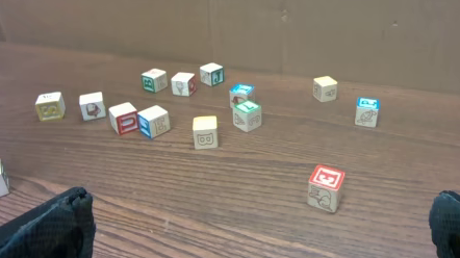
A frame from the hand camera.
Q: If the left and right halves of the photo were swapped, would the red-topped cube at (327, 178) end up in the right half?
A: no
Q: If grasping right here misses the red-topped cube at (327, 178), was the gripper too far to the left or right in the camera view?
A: left
